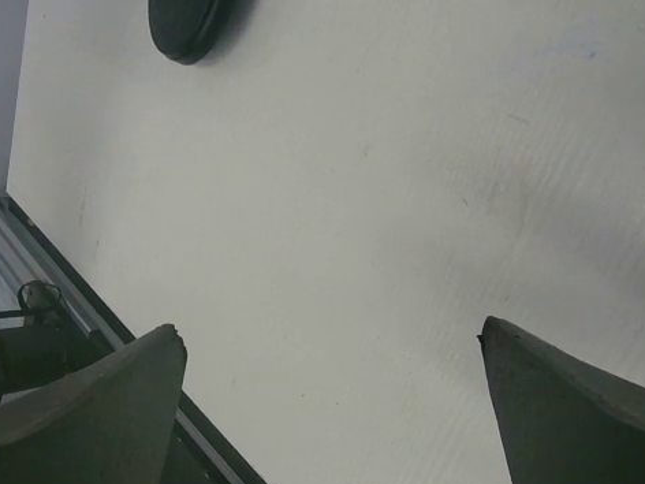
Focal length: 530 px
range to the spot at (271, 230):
34.3 cm
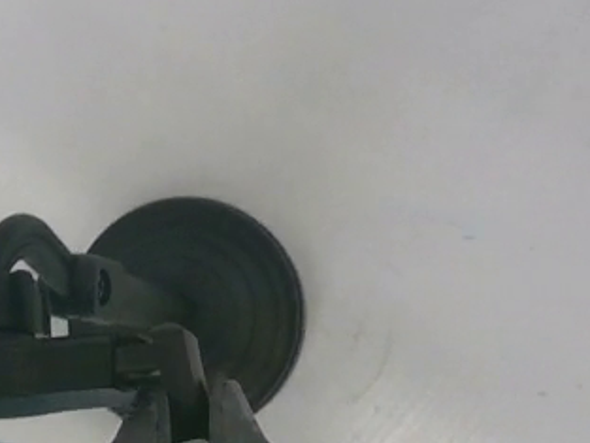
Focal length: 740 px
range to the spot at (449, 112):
37.2 cm
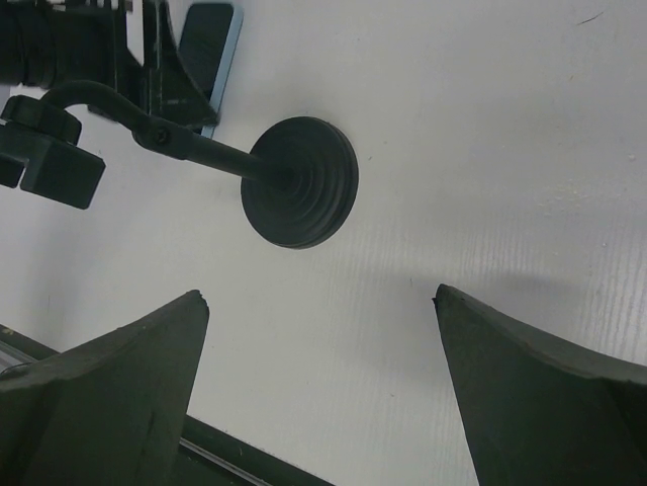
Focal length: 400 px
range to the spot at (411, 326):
28.5 cm
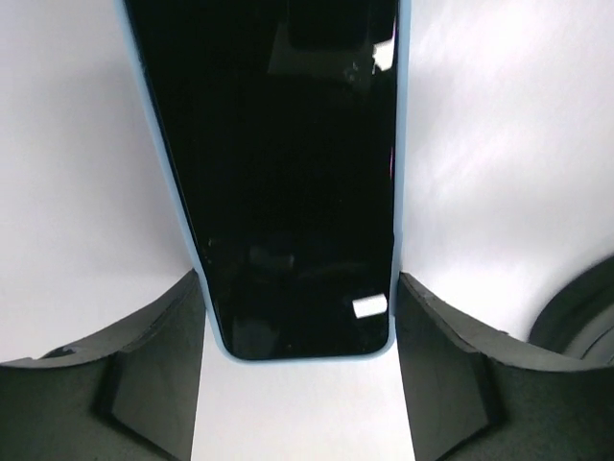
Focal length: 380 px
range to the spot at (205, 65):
9.0 cm
